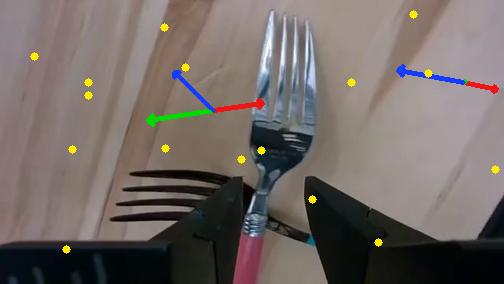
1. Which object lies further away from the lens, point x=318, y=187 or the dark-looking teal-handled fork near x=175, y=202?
It would be the dark-looking teal-handled fork near x=175, y=202.
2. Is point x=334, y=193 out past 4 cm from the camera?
yep
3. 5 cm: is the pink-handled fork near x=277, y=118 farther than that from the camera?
yep
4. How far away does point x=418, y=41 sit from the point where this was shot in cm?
Maybe 12.2 cm.
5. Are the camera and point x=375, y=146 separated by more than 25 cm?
nope
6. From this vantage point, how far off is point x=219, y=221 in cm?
Roughly 6.5 cm from the viewpoint.
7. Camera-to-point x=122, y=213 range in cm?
11.2 cm or so.
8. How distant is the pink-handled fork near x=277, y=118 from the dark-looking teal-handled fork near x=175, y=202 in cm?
approx 6.0 cm
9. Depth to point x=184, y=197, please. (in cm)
Looks like 11.6 cm.
